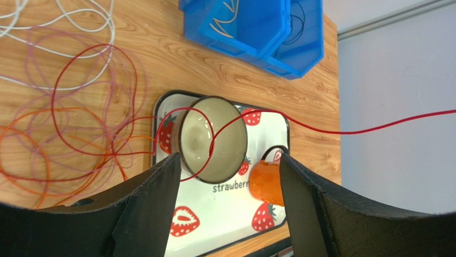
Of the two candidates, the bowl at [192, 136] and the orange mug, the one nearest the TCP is the bowl.
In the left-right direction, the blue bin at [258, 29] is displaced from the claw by 5 cm to the right.
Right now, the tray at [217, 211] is 30 cm from the gripper tips.
